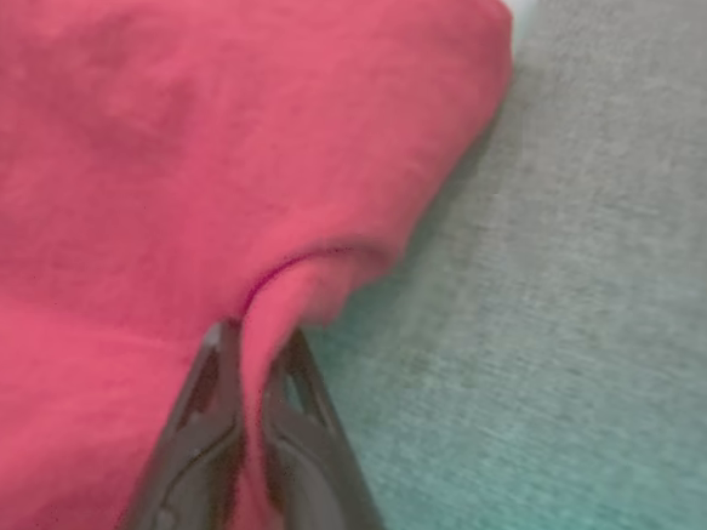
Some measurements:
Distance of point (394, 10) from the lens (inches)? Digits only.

4.5

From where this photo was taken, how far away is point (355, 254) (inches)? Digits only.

3.8

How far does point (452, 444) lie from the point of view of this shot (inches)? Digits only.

4.0

